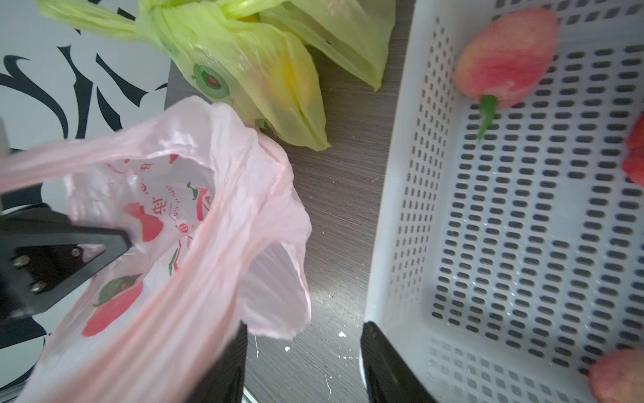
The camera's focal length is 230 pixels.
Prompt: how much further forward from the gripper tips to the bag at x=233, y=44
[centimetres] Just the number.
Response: 18.9

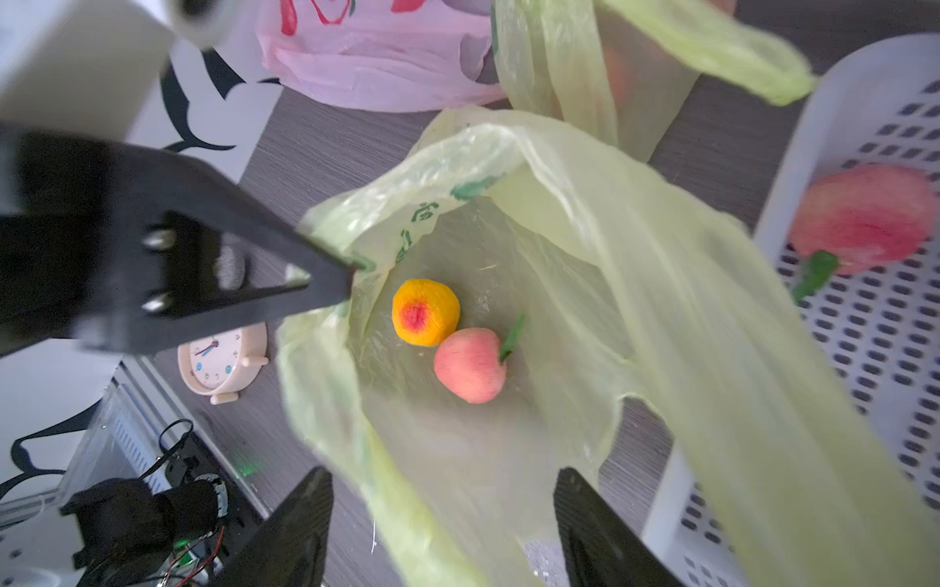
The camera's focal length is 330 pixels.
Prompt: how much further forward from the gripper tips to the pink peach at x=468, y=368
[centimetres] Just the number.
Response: 16.8

